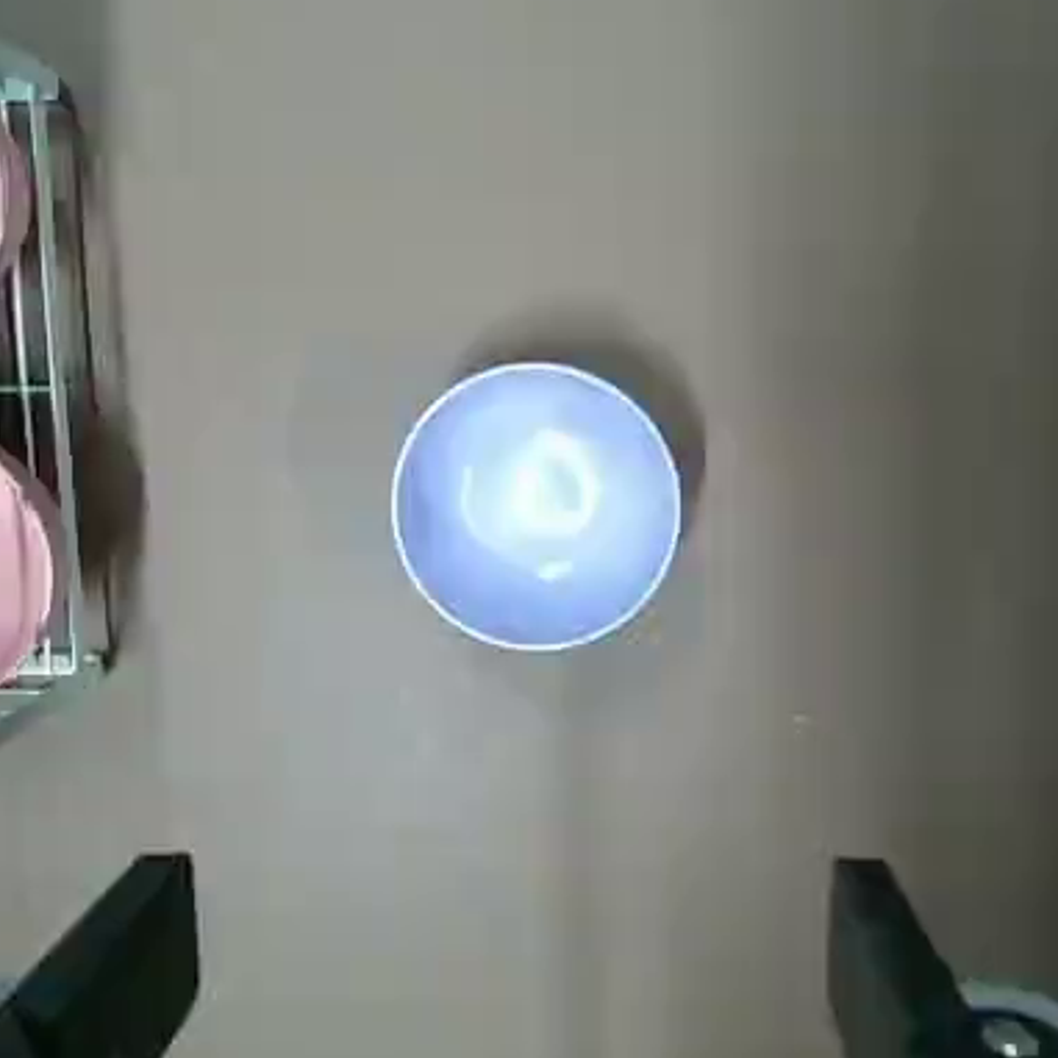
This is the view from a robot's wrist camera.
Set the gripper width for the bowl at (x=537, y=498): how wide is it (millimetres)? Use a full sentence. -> Edge to edge, the bowl at (x=537, y=498) spans 138 millimetres.
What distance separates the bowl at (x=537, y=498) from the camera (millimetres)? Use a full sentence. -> The bowl at (x=537, y=498) is at a depth of 550 millimetres.
